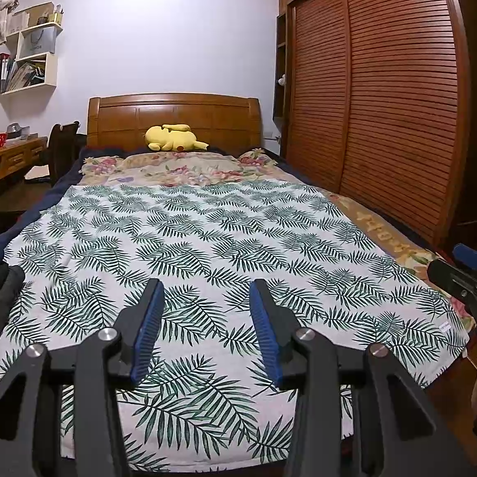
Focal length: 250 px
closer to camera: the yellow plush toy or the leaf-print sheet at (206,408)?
The leaf-print sheet.

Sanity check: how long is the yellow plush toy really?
About 381 millimeters.

